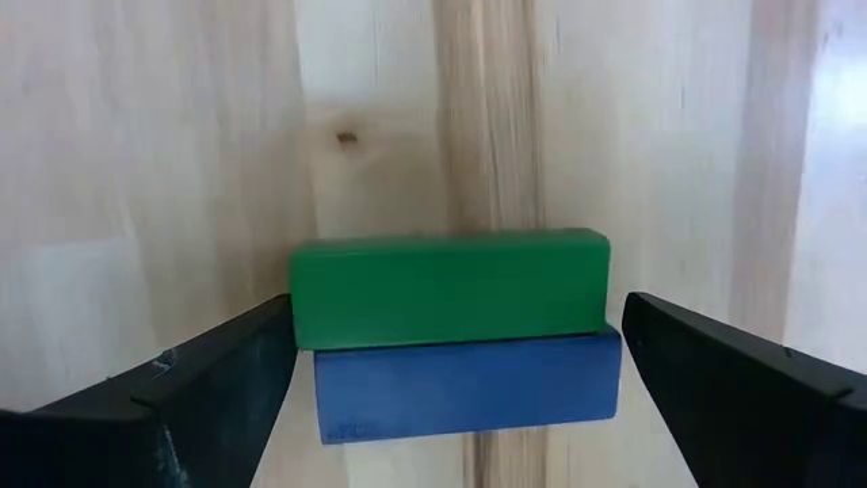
Sideways adjustment for the blue block at (x=420, y=391)? In cm, please.
=> Left by 1.3 cm.
In the gripper's own coordinates, how far up or down is the blue block at (x=420, y=391) from its approach axis? In cm, please.
=> Down by 1.5 cm.
wrist camera: gripper needs up or down to point at the green block at (x=398, y=290)?
=> Up.
Say whether the green block at (x=398, y=290) is left of the gripper. (yes/no)
=> Yes.
